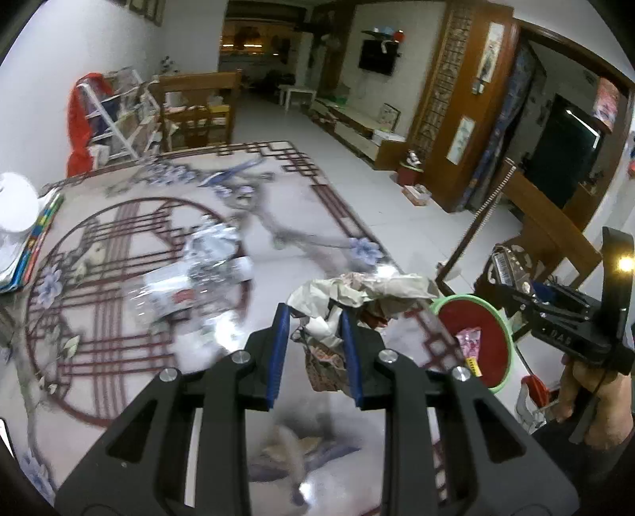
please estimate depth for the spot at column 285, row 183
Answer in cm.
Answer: 52.9 cm
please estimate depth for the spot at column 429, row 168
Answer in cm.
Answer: 224.8 cm
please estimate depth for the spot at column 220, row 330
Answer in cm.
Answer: 26.7 cm
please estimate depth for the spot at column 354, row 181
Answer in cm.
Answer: 225.8 cm
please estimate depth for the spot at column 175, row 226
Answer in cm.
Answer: 37.7 cm
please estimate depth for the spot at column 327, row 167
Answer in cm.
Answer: 237.3 cm
